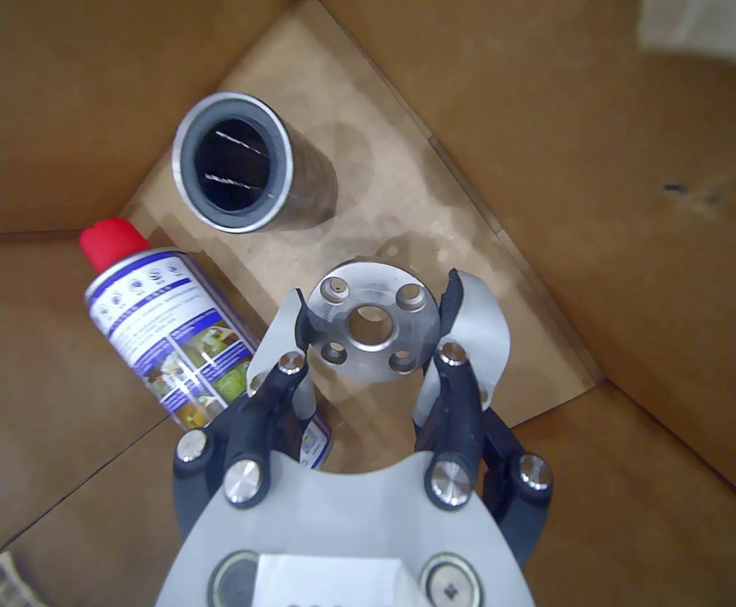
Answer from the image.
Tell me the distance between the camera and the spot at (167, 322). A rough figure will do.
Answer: 15cm
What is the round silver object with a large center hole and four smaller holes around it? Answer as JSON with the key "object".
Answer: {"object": "metal flange"}
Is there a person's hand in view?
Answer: No, there is no person's hand in view.
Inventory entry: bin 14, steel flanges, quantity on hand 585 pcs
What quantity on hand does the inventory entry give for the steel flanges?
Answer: The entry gives a quantity on hand of 585 pcs.
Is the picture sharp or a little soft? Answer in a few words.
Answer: A little soft
